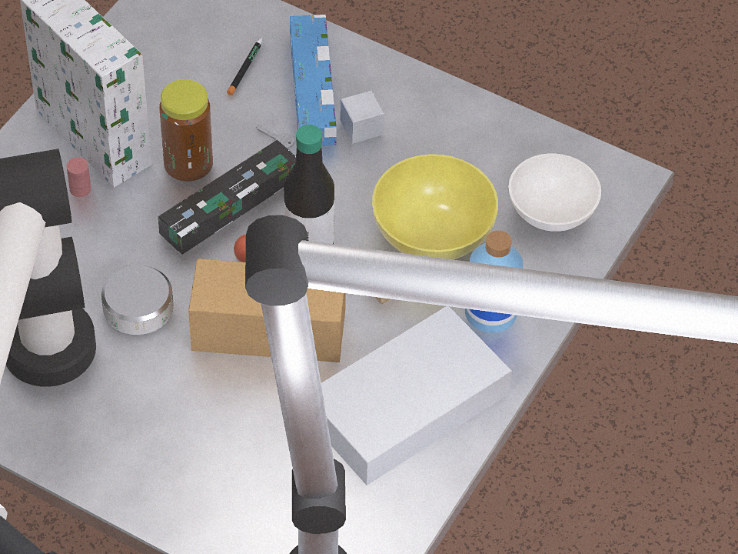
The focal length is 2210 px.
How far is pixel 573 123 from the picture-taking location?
3.821 m

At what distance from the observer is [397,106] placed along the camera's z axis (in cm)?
288.2

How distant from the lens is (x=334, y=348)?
261.0 centimetres

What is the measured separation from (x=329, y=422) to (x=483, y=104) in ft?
1.861

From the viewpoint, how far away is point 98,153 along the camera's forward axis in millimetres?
2766

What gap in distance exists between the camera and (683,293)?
198.9 centimetres

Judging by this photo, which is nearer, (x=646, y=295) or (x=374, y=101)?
(x=646, y=295)

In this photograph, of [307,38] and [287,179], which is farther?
[307,38]

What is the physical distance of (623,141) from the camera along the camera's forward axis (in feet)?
12.464

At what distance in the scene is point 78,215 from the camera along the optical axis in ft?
9.055

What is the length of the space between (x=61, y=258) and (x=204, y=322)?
0.645 feet

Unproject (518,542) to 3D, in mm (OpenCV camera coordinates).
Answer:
(224, 397, 3310)

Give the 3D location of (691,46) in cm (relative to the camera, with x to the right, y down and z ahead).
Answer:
(57.4, -41.0, 393.8)

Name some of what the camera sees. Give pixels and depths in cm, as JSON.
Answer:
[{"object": "key", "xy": [280, 138], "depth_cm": 284.0}, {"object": "block", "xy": [362, 117], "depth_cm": 281.2}]

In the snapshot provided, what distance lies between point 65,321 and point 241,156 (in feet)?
1.258

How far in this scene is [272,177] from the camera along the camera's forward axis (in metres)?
2.759

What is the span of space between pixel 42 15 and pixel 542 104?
1.355 metres

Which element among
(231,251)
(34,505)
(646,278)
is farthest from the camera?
(646,278)
